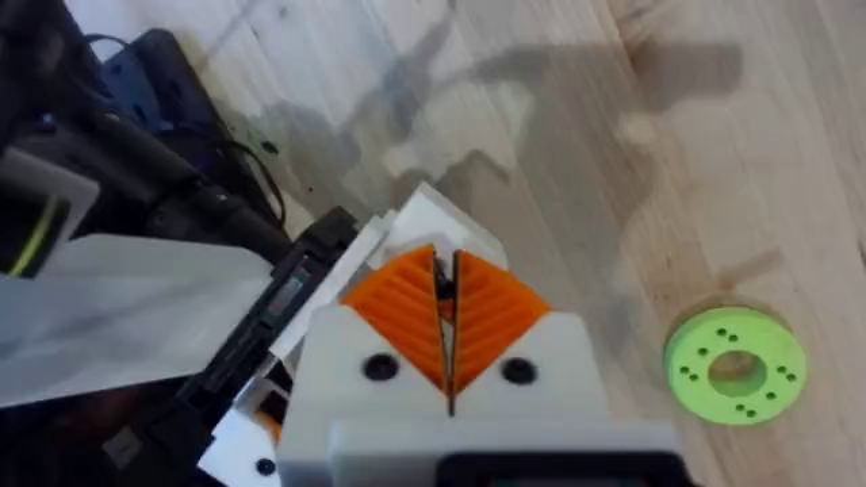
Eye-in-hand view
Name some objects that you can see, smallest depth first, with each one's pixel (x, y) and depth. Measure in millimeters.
green disc with holes: [738, 365]; 366 mm
black power strip: [150, 80]; 376 mm

